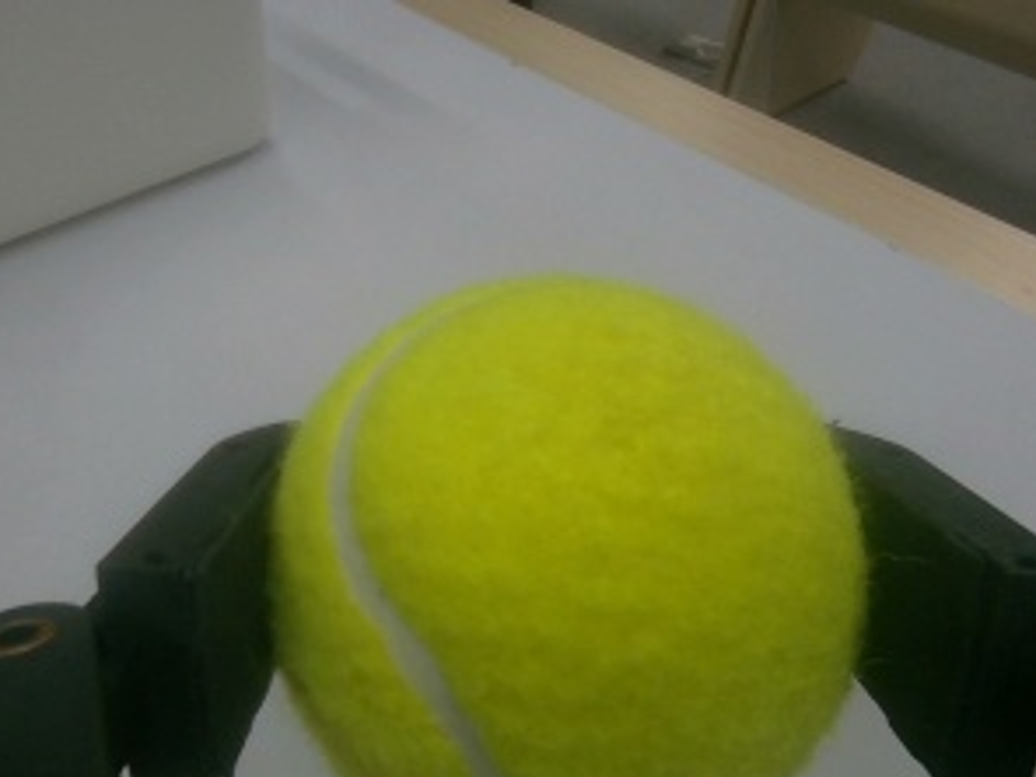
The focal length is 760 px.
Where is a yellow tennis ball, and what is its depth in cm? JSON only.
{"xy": [572, 568], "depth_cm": 6.8}
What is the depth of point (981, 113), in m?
1.86
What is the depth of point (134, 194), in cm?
27.8
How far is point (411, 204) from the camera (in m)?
0.28
